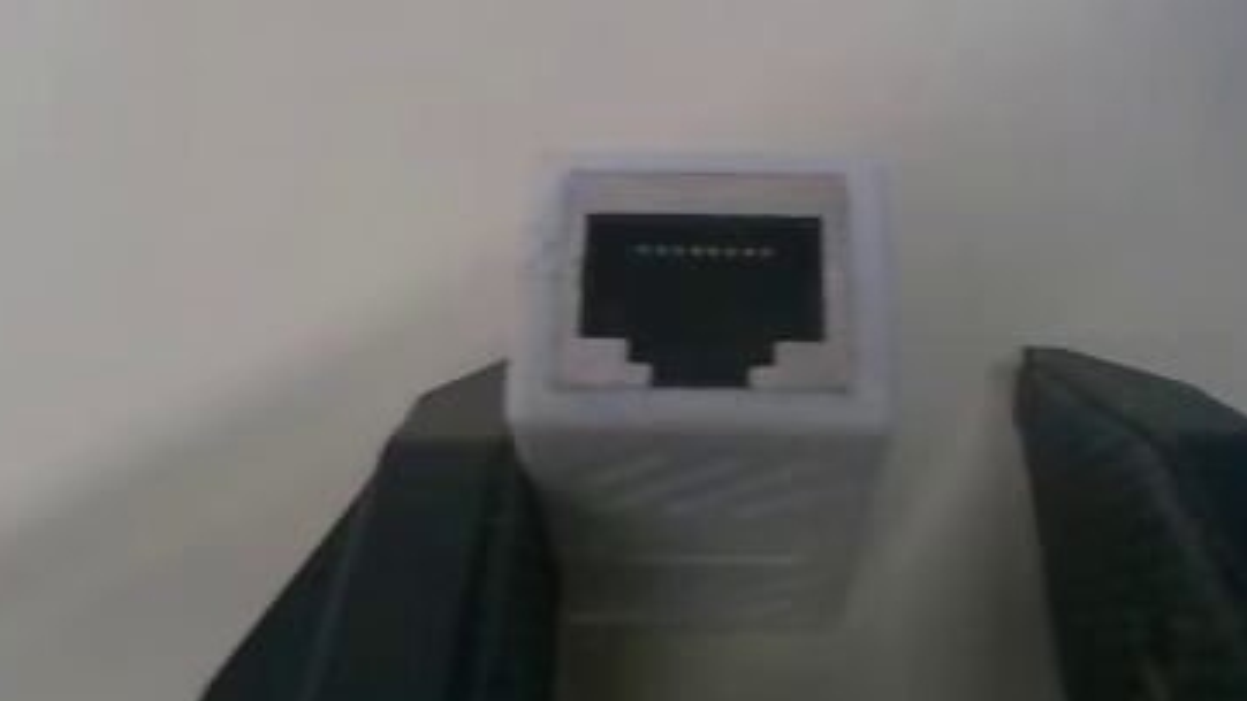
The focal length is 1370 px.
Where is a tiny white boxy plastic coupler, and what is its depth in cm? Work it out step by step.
Pixel: (713, 395)
Edge pixels: (509, 390), (889, 390)
Size in the image = 889 - 509 = 380 px
Real size ~ 2.1 cm
Depth = focal length * real size / size in the image = 1370 * 2.1 / 380 = 7.6 cm
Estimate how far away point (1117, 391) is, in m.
0.092
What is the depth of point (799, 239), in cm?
8.0
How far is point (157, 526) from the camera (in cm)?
10.3
